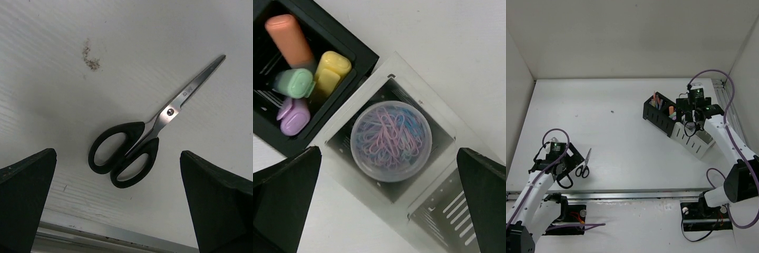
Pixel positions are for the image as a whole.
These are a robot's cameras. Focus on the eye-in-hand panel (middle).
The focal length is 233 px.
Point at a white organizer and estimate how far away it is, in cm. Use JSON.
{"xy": [436, 212], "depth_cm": 29.4}
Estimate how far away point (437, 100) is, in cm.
18.6
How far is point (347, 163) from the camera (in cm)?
18.4
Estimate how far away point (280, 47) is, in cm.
18.7
